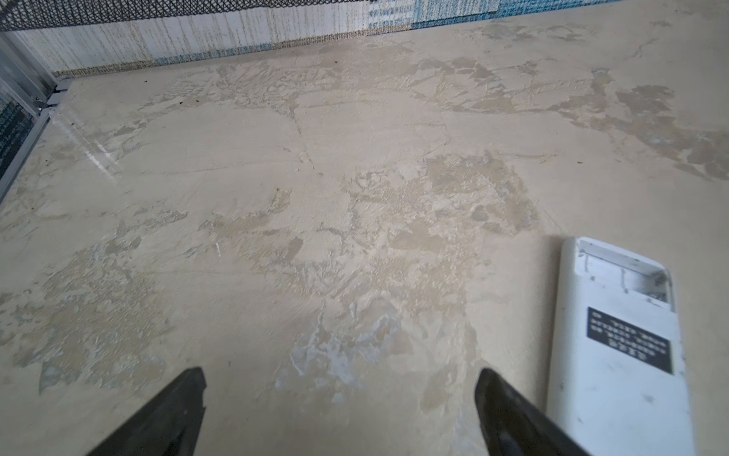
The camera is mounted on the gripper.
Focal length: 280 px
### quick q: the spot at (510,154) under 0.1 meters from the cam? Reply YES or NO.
NO

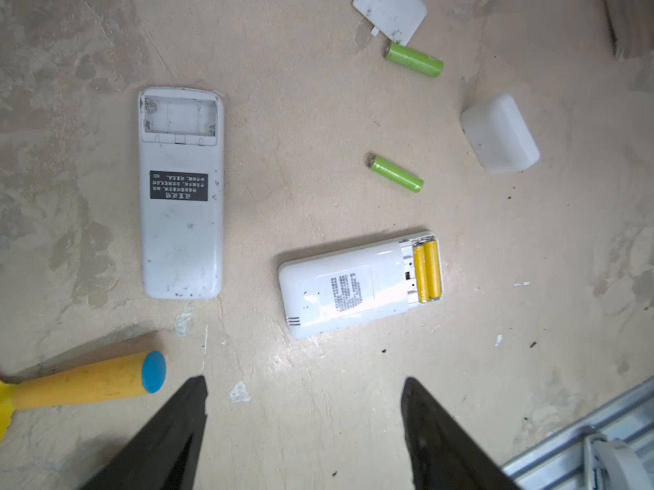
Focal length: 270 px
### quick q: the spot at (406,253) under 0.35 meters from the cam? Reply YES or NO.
YES

